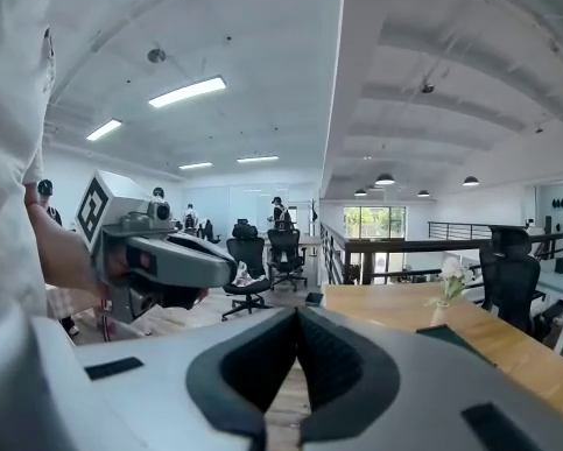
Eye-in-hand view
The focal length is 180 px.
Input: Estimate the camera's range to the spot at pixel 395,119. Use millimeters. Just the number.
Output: 3370
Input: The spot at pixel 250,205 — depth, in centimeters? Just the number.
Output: 543.8
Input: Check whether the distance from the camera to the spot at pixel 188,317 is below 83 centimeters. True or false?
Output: False.
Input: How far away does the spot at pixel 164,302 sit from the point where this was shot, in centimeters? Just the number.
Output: 19.0
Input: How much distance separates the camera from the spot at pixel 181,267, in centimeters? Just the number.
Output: 14.3
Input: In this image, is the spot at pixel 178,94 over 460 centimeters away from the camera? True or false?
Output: False.
